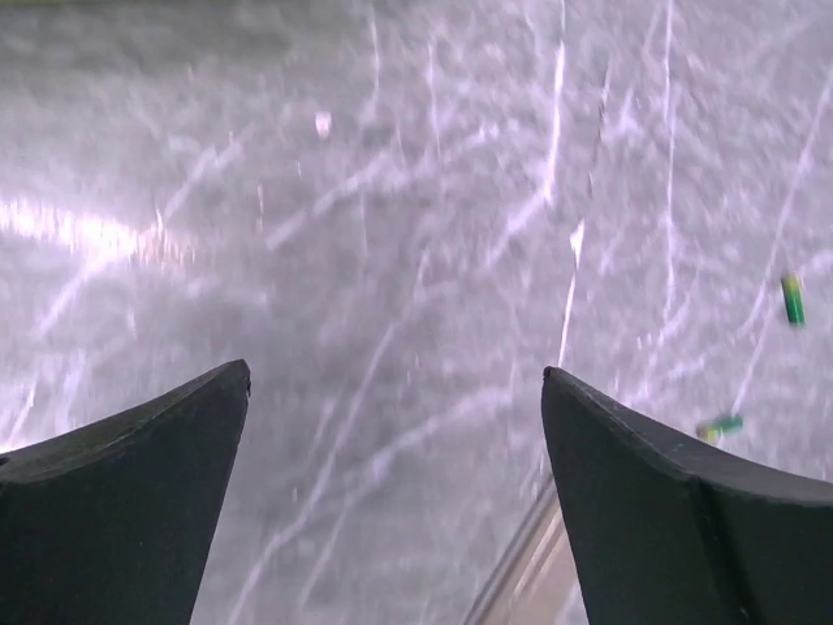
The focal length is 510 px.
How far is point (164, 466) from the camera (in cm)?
9.9
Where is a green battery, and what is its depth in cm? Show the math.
Position in the image: (790, 285)
Edge pixels: (789, 274), (796, 325)
Apparent size = sqrt((796 - 789)^2 + (325 - 274)^2) = 51 px
Actual size: about 4.4 cm
Depth = focal length * actual size / apparent size = 510 * 4.4 / 51 = 44.0 cm
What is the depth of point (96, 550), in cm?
7.9
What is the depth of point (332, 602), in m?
0.270
